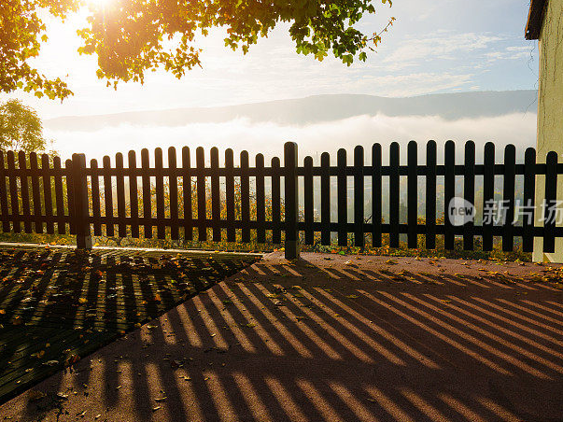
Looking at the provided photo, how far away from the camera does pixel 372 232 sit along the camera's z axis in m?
7.24

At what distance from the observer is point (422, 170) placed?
6928 millimetres

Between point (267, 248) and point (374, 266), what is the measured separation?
2.38 m

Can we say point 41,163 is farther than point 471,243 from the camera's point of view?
Yes

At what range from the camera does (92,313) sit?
4.87m

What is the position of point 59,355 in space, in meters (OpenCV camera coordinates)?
(-1.69, 1.09, 3.81)

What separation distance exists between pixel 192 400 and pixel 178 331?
4.14 feet

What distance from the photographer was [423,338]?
4.05 m

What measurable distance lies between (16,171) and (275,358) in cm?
769

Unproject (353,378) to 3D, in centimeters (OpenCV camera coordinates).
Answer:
(48, 112, 334)

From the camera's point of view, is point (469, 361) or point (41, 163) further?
point (41, 163)

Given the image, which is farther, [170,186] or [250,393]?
[170,186]

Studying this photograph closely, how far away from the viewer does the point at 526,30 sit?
12159 millimetres

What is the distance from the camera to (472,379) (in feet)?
10.8

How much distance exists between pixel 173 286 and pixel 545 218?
4.68 m

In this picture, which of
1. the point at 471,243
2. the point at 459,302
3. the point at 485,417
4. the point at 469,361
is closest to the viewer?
the point at 485,417

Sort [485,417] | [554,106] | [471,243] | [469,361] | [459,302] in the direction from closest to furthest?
[485,417], [469,361], [459,302], [471,243], [554,106]

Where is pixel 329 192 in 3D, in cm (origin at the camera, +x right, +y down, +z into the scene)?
(70, -27, 736)

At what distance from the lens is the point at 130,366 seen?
3583 mm

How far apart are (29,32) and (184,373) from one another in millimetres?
12734

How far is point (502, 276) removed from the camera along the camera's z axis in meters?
5.95

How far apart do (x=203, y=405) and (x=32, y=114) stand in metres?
25.9

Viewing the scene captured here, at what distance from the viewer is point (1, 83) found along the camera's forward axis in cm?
1334
